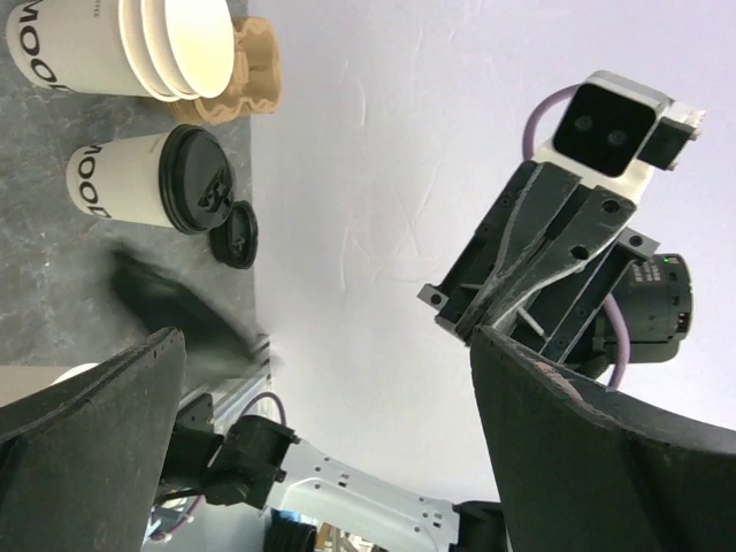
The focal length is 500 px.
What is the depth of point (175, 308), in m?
0.580
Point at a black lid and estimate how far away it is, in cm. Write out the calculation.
Pixel: (196, 169)
Endpoints: (196, 127), (196, 232)
Size in the image = 232 - 127 = 105 px
True size ~ 8.4 cm
Distance = focal length * true size / size in the image = 500 * 8.4 / 105 = 40.0 cm
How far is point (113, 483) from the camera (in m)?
0.100
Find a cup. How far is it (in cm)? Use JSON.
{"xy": [155, 178], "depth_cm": 37.3}
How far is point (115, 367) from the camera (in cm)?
11.0
